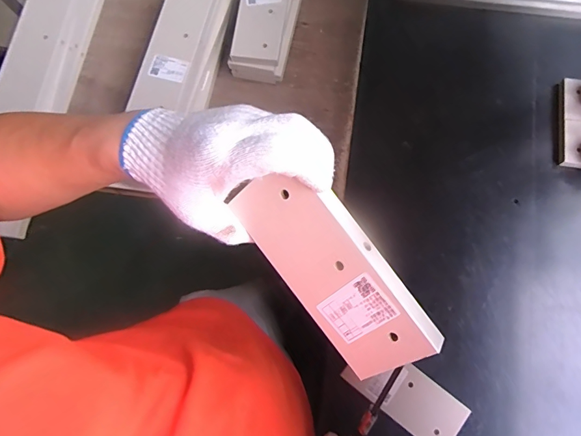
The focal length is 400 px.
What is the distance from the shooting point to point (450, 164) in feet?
2.264

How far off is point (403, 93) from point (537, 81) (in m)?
0.252

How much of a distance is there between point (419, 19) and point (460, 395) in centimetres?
66.8

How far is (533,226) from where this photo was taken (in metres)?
0.655

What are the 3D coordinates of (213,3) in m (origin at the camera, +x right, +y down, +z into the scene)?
(-0.135, -0.383, 0.731)

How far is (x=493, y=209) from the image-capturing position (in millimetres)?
663

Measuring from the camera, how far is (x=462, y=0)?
0.746 m

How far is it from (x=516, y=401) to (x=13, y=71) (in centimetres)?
99.9

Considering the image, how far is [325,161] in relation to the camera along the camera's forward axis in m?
0.290

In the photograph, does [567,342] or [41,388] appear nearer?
[41,388]

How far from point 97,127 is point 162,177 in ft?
0.253

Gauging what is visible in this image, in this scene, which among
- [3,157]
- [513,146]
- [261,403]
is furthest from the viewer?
[513,146]

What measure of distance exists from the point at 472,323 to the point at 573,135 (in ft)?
1.245

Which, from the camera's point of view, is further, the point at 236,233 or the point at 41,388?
the point at 236,233

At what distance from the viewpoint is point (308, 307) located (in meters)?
0.328

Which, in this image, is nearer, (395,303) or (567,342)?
(395,303)

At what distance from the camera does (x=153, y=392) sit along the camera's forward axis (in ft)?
1.018

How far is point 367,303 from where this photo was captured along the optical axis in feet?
0.974

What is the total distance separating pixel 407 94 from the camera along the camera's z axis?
2.372ft

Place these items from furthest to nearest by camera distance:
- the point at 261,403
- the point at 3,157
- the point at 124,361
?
the point at 261,403 > the point at 3,157 > the point at 124,361

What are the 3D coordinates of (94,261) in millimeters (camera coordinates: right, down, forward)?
(-790, 179, 1699)

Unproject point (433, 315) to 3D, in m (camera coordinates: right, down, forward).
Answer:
(0.234, 0.160, 0.638)

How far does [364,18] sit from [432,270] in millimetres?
495
